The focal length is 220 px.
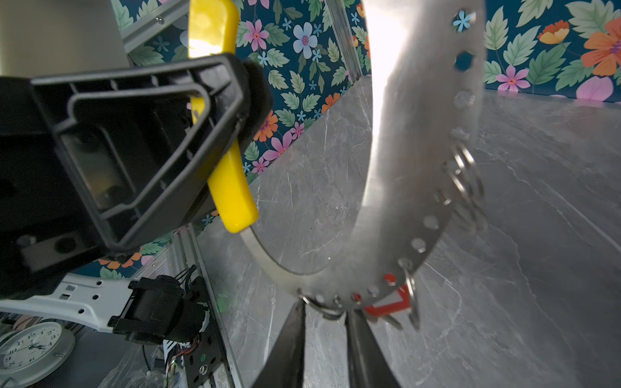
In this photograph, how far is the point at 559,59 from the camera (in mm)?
391

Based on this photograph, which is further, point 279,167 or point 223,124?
point 279,167

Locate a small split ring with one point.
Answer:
(322, 309)

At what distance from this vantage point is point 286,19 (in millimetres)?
620

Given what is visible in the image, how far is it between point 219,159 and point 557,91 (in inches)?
24.35

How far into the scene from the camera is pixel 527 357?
0.239m

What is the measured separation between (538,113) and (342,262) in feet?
1.745

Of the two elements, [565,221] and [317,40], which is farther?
[317,40]

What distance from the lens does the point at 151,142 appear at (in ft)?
0.317

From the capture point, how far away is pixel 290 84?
0.701 m

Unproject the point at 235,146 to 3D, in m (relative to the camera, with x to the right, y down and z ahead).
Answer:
(-0.034, -0.015, 0.083)

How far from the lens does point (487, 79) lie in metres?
0.500

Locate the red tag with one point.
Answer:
(392,304)

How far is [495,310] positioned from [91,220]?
1.248 ft

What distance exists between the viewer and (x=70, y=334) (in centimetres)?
54.6

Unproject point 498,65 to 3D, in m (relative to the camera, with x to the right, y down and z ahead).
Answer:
(0.371, -0.246, 0.468)

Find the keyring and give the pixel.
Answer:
(413, 168)

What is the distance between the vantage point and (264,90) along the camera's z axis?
0.075 m

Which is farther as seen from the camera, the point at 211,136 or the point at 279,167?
the point at 279,167

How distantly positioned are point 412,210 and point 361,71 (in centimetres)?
83.9
